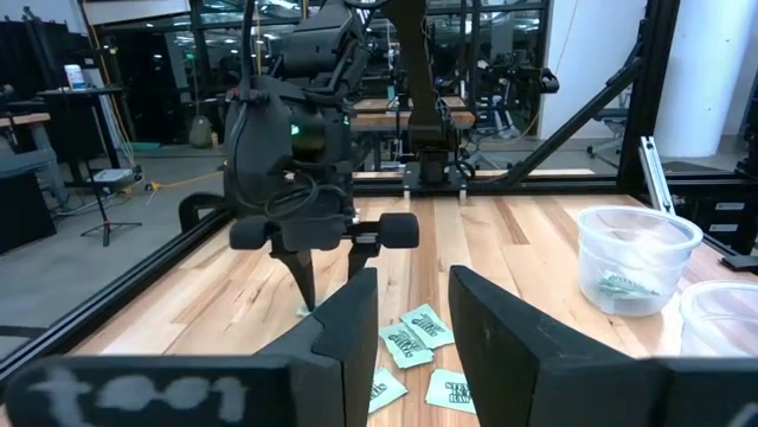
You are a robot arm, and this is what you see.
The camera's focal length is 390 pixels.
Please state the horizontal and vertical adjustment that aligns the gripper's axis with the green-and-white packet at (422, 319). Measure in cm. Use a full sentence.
The alignment correction needed for the green-and-white packet at (422, 319) in gripper coordinates is 2.9cm right and 17.4cm down.
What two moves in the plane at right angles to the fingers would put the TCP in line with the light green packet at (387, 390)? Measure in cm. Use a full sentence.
The planar move that aligns the end effector with the light green packet at (387, 390) is 0.6cm left and 17.8cm down.
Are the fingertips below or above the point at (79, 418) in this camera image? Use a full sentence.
The fingertips appear above the point at (79, 418) in the camera image.
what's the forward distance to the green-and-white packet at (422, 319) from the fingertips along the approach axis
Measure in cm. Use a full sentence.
For the fingertips to be even with the green-and-white packet at (422, 319), the arm must advance 23.3cm.
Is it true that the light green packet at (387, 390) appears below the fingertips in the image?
Yes.
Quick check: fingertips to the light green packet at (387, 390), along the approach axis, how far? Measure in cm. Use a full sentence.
The remaining forward travel before the fingers are even with the light green packet at (387, 390) is 14.2cm.
